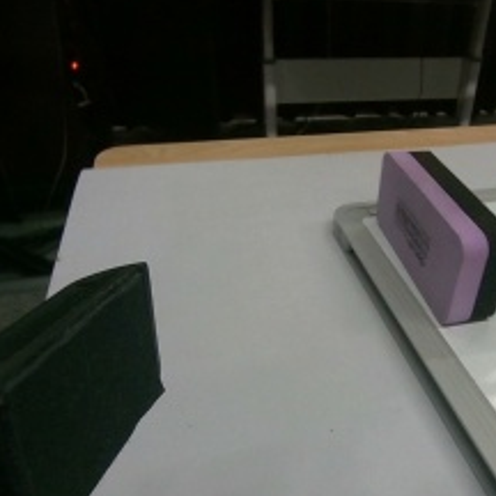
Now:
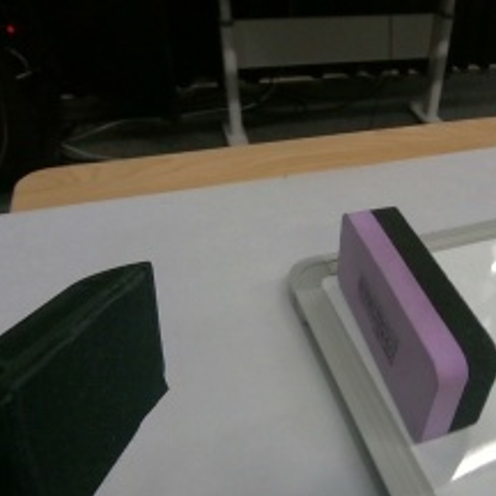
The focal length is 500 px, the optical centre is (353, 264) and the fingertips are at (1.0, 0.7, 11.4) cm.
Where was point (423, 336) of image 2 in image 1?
[452, 223]
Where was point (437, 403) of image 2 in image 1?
[462, 275]
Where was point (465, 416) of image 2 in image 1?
[485, 300]
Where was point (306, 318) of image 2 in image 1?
[349, 243]
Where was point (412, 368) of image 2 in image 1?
[441, 256]
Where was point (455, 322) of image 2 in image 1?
[478, 217]
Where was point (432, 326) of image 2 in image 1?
[459, 219]
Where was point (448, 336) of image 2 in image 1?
[473, 224]
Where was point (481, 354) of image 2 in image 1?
out of view
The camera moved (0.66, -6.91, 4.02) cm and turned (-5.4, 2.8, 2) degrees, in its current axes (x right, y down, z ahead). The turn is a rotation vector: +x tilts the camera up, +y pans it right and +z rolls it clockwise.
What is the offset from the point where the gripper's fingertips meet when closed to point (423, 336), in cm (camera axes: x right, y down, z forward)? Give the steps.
Same point in image 1: (452, 223)
Lens distortion: small
With the camera's turn undone = (452, 223) rotated by (5.4, -2.8, -2) degrees = (426, 173)
Shift in y = 173 - 336 = -163 px
Pixels from centre = 173 - 264 = -91 px
Depth = (focal length * move down - pixels from centre * move ahead) / shift = (500 * (-6.91) - (-91) * 4.02) / (-163) = (-3455 - (-365.82)) / (-163) = -3089.18 / (-163) = 19.0 cm
Right of the camera = (x - centre x) * depth / focal length = (423 - 353) * 19.0 / 500 = 2.7 cm
Down from the camera = (y - centre y) * depth / focal length = (336 - 264) * 19.0 / 500 = 2.7 cm
From the fingertips = (right, down, depth) - fingertips = (2.7, 2.7, 19.0) - (1.0, 0.7, 11.4) = (1.7, 2.0, 7.6) cm
Is that point where the fingertips would close? no
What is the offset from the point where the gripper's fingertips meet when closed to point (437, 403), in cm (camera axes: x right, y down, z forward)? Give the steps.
Same point in image 1: (462, 275)
Lens distortion: small
With the camera's turn undone = (462, 275) rotated by (5.4, -2.8, -2) degrees = (436, 225)
Shift in y = 225 - 403 = -178 px
Pixels from centre = 225 - 264 = -39 px
Depth = (focal length * move down - pixels from centre * move ahead) / shift = (500 * (-6.91) - (-39) * 4.02) / (-178) = (-3455 - (-156.78)) / (-178) = -3298.22 / (-178) = 18.5 cm
Right of the camera = (x - centre x) * depth / focal length = (437 - 353) * 18.5 / 500 = 3.1 cm
Down from the camera = (y - centre y) * depth / focal length = (403 - 264) * 18.5 / 500 = 5.1 cm
From the fingertips = (right, down, depth) - fingertips = (3.1, 5.1, 18.5) - (1.0, 0.7, 11.4) = (2.1, 4.4, 7.1) cm
Is that point where the fingertips would close? no
